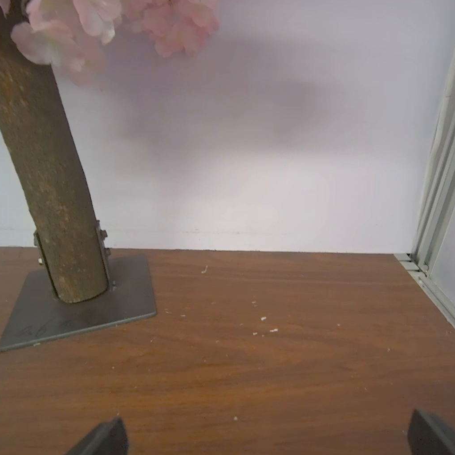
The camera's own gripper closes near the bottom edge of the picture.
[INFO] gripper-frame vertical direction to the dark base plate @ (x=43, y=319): down
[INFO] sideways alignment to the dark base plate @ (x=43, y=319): left by 0.230 m
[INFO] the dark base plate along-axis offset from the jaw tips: 0.200 m
